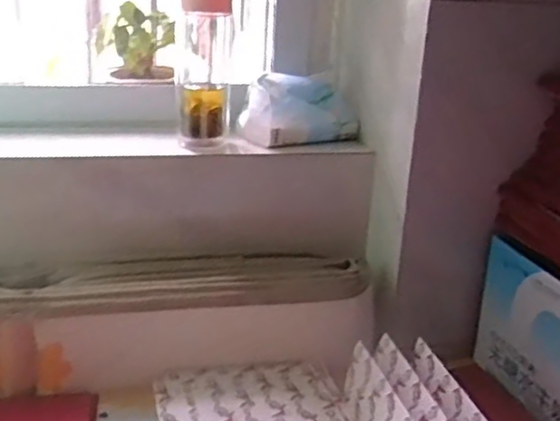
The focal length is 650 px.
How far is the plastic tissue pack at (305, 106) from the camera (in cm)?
82.4
